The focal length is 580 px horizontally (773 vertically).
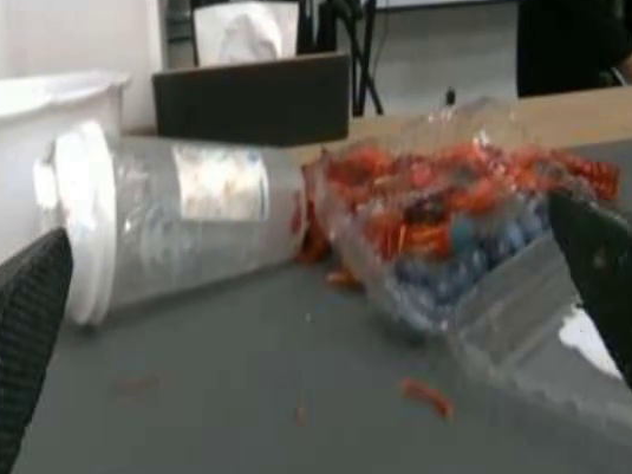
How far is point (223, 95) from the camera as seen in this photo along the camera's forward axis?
625 millimetres

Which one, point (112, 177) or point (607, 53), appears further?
point (607, 53)

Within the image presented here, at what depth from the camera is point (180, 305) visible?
34.1 centimetres

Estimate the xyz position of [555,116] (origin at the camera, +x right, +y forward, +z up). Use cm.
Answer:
(30.8, 76.8, 11.8)

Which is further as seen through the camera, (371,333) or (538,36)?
(538,36)

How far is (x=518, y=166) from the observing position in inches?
18.32

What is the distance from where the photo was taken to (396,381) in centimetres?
27.2

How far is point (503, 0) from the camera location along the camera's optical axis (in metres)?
2.74

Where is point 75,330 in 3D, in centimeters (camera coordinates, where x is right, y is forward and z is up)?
(-13.7, 31.6, -4.0)

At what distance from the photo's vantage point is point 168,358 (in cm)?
29.2

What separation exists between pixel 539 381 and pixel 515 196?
184 mm

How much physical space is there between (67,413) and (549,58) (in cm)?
194.0

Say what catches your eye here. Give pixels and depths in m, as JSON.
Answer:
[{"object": "bottle", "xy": [176, 219], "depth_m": 0.307}]

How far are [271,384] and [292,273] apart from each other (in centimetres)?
10.1

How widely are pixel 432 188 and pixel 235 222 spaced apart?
0.15m

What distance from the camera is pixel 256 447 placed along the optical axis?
23.8cm

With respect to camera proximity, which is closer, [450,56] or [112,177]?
[112,177]

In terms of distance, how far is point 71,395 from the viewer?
0.27 m
